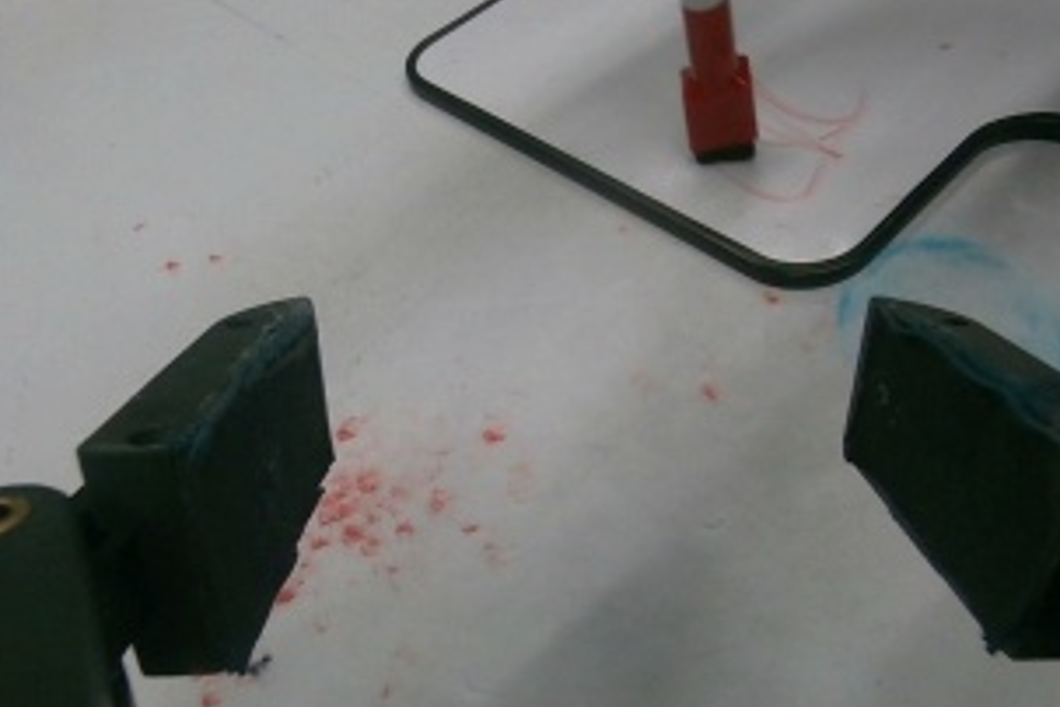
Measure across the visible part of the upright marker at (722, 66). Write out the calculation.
Real size ≈ 1.5 cm
Endpoints: (683, 70), (746, 65)
Size in pixels = √((746 - 683)² + (70 - 65)²) = 63 px
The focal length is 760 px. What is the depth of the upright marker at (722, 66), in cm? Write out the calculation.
Depth = focal length × real size / size in pixels = 760 × 1.5 / 63 = 18.1 cm
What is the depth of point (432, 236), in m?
0.20
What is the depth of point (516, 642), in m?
0.13
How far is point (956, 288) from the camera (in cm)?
16.4
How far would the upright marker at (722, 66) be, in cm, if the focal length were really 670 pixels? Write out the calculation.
Depth = focal length × real size / size in pixels = 670 × 1.5 / 63 = 16.0 cm
